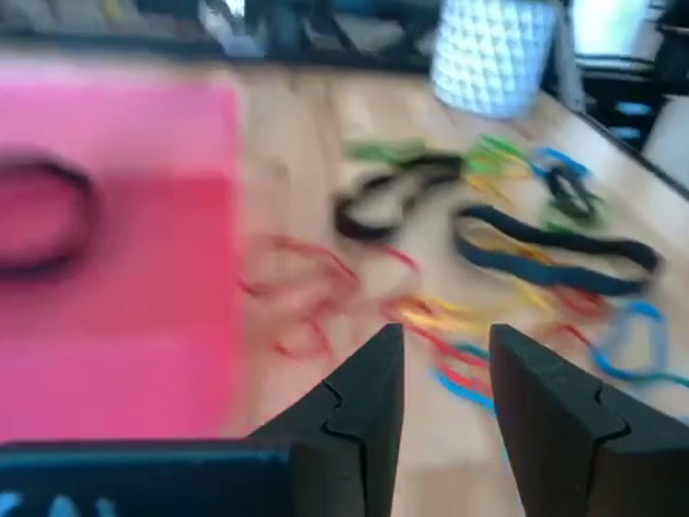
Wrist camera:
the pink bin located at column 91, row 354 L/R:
Left
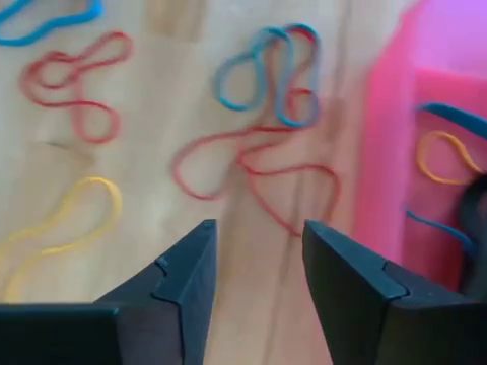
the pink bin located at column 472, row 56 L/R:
Right
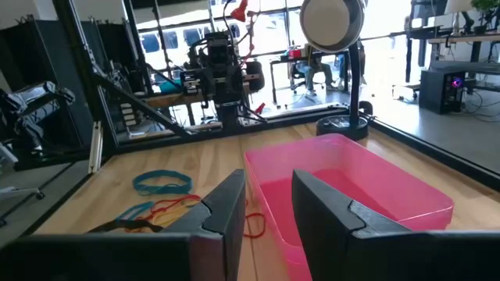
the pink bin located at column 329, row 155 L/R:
Right
